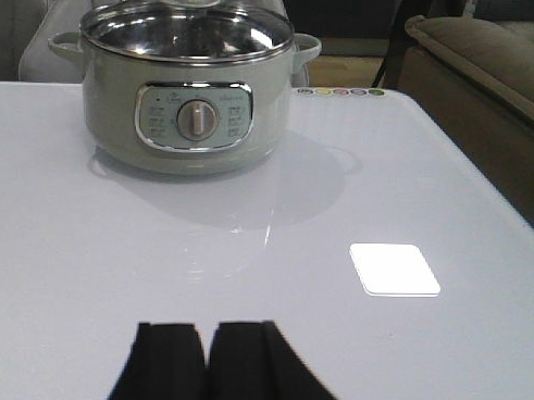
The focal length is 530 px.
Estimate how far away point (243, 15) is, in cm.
59.8
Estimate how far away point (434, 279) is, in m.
0.478
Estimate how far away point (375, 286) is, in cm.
46.6
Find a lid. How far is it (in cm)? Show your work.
Position in the image: (188, 26)
Edges: (97, 7), (290, 25)
Apparent span = √((290 − 97)² + (25 − 7)²) = 194 px
Physical span ≈ 22.4 cm
Distance = focal length × physical span ÷ apparent span = 530 × 22.4 ÷ 194 = 61.2 cm
